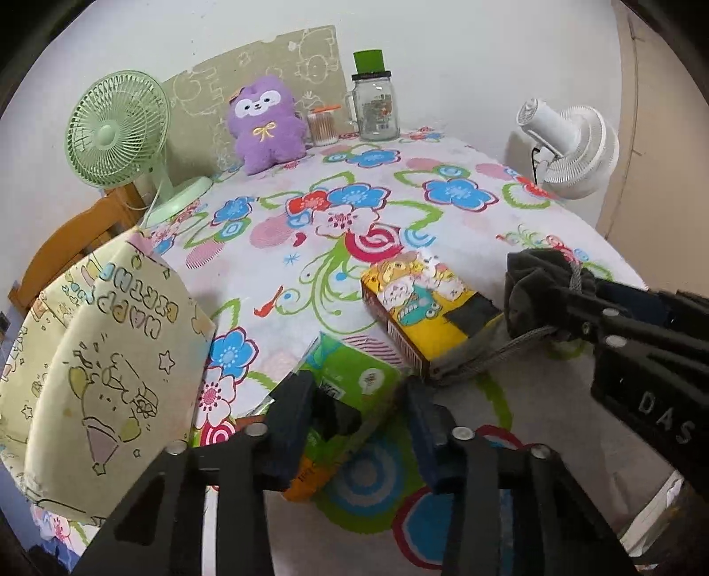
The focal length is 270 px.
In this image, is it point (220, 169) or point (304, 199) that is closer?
point (304, 199)

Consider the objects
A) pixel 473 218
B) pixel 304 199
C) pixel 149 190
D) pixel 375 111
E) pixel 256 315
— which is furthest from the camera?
pixel 149 190

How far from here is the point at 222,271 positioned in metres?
0.233

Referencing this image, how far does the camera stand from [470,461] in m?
0.061

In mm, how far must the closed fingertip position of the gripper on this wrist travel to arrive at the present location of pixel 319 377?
23

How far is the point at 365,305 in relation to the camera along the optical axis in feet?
0.573

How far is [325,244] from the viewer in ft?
0.749

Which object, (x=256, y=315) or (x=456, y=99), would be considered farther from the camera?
(x=456, y=99)

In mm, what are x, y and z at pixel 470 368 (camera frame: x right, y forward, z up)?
(57, 127, -30)

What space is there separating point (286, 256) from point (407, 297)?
129 mm

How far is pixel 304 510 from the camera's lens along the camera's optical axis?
3.92 inches

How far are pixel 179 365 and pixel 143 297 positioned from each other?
44 mm

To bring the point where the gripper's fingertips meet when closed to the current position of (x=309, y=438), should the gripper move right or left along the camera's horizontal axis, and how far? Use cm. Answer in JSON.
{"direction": "left", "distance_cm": 1.9}

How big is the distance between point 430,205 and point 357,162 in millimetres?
179

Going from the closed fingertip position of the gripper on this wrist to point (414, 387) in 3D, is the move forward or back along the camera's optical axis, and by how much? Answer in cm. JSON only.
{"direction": "back", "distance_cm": 2.5}

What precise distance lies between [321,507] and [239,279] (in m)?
0.187

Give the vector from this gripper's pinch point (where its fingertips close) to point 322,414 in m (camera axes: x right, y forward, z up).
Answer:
(-0.014, -0.026, -0.008)

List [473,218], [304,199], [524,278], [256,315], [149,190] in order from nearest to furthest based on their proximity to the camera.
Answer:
1. [524,278]
2. [256,315]
3. [473,218]
4. [304,199]
5. [149,190]

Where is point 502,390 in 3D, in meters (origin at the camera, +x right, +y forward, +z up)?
(0.075, 0.123, -0.042)

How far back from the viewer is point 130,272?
100mm

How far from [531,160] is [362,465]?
927 mm

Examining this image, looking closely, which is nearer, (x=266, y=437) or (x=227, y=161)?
(x=266, y=437)

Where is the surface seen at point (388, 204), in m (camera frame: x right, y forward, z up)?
(0.031, 0.258, 0.105)

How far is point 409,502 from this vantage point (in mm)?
97

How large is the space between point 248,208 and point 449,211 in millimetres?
244

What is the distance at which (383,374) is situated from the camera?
11.3 centimetres

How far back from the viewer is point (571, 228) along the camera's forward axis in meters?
0.200
